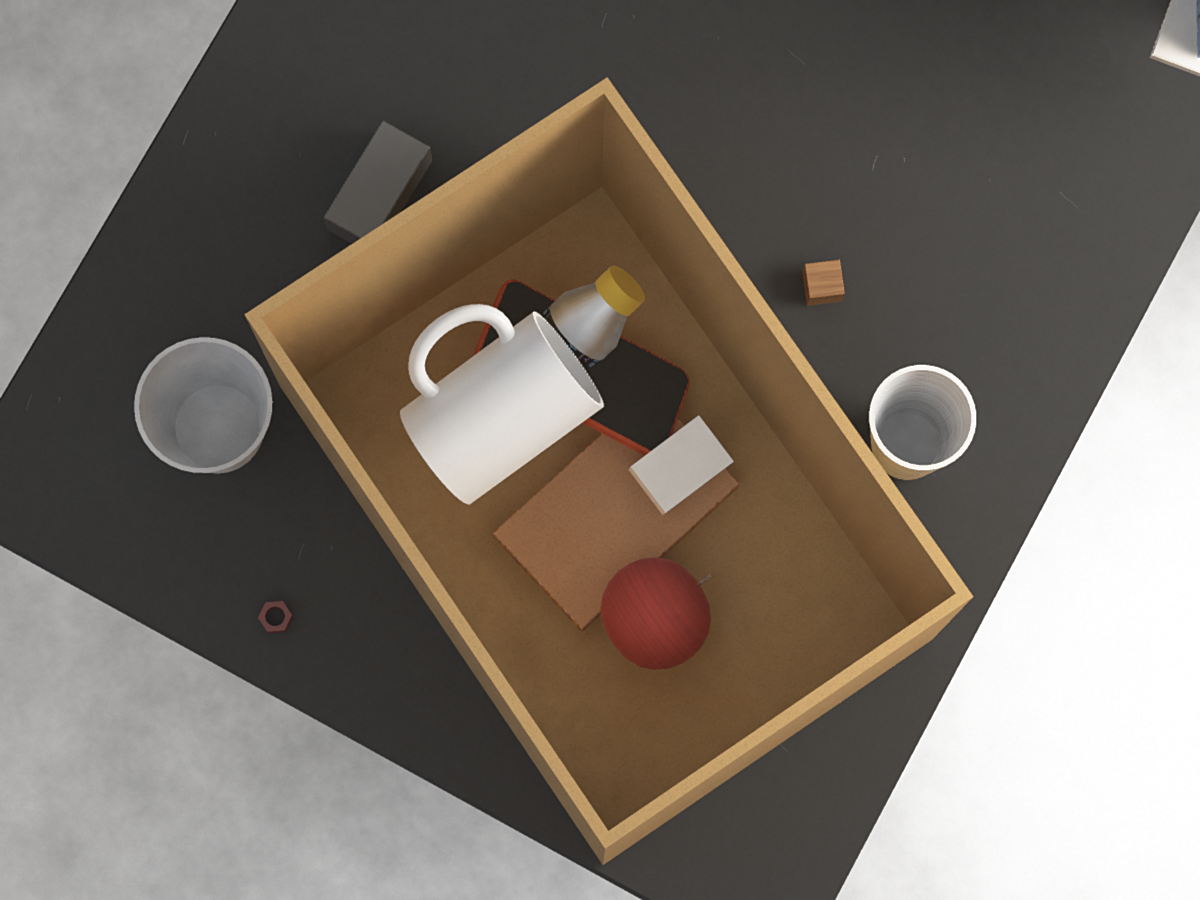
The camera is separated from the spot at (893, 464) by 6.5 feet.
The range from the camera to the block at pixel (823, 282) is 6.7 feet.
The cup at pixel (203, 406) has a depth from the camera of 6.7 feet.
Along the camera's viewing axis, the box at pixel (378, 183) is 6.7 feet out.
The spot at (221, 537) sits 6.7 feet from the camera.
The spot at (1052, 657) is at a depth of 9.1 feet.
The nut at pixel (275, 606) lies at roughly 6.6 feet from the camera.
